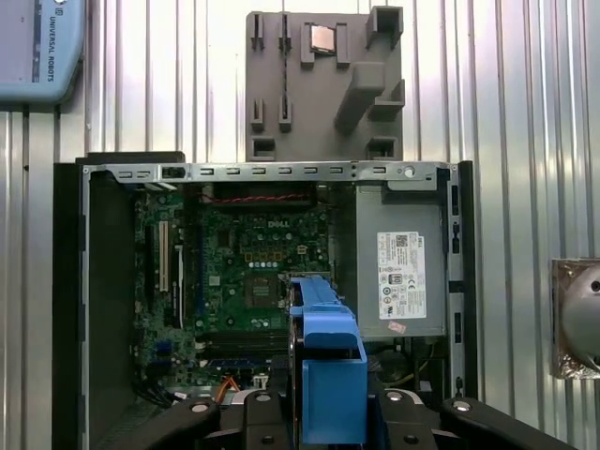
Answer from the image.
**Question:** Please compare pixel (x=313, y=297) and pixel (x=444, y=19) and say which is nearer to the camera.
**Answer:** pixel (x=313, y=297)

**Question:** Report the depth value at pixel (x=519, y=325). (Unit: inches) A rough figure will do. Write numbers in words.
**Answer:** twenty inches

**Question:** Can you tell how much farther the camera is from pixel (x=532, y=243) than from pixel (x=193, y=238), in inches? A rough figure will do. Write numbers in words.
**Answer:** three inches

